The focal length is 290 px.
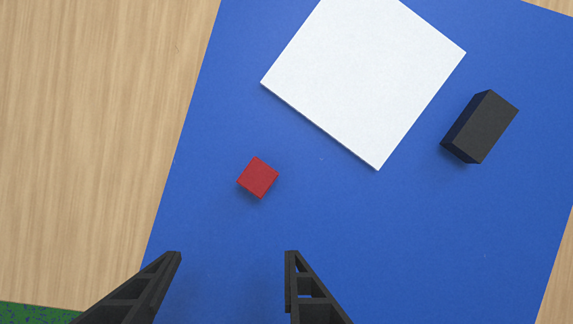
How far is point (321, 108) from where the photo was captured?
0.209 m

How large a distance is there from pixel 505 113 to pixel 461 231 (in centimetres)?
9.1

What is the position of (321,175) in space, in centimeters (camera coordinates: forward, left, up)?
(21.5, -2.7, -1.0)

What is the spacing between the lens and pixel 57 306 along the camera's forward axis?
0.214 meters

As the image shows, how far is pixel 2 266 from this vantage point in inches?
8.40

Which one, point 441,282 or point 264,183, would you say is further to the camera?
point 441,282

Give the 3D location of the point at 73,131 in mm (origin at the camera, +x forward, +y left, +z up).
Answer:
(212, 157, 22)

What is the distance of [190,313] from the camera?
0.216 metres

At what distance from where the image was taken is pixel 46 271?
214 millimetres

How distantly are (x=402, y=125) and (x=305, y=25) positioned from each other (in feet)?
0.333

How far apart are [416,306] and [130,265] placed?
21.7 cm

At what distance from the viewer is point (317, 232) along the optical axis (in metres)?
0.216

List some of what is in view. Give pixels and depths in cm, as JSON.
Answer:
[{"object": "tile", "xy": [363, 72], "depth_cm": 20.9}, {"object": "cube", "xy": [257, 177], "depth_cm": 19.3}, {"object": "block", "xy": [479, 127], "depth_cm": 20.0}]

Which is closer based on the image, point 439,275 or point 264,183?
point 264,183

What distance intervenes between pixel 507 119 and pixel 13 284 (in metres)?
0.377

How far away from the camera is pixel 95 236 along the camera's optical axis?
0.214 metres

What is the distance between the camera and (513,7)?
21.5 centimetres
